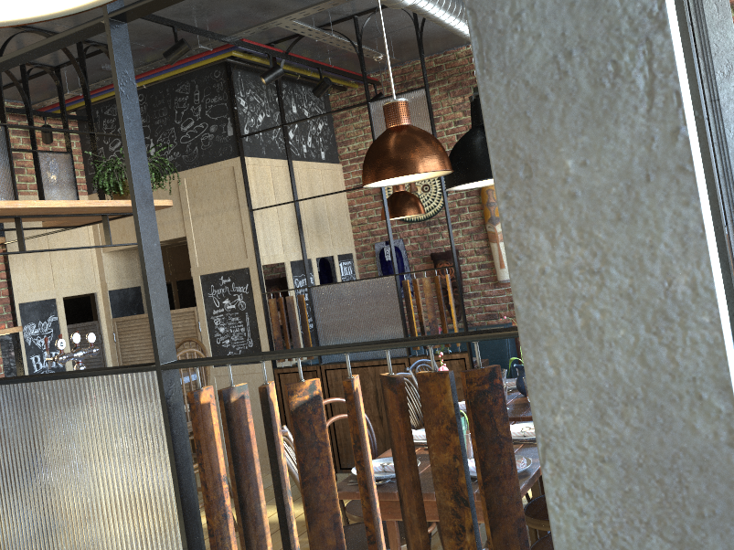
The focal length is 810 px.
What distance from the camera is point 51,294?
256 inches

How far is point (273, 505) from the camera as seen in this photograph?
552 centimetres

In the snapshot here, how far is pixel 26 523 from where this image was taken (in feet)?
5.48

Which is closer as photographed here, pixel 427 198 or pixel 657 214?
pixel 657 214

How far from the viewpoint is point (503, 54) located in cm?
102

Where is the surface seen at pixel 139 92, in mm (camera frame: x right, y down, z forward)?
(-1947, -1560, 6687)

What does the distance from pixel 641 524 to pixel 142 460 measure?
0.91 meters

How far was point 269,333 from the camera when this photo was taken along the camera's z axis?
631 cm

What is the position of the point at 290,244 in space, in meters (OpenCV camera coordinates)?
(-0.65, -0.26, 6.82)

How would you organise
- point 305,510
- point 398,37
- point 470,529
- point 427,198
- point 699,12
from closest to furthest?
point 470,529 < point 305,510 < point 699,12 < point 398,37 < point 427,198

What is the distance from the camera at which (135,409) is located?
1.51 m

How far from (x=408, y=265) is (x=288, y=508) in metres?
6.29

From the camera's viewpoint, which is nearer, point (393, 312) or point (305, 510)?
point (305, 510)

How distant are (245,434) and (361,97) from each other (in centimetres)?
661

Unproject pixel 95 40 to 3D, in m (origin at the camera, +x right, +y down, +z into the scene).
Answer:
(-1.84, -1.59, 5.27)

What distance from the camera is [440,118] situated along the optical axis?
7.42 meters

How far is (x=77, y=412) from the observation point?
62.3 inches

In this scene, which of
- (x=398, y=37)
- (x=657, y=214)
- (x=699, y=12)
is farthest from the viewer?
(x=398, y=37)

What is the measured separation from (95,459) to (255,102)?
5388 millimetres

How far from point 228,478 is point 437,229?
290 cm

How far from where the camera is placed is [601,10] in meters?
0.97

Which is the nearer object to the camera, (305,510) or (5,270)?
(305,510)

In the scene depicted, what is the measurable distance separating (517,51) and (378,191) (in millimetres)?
6746
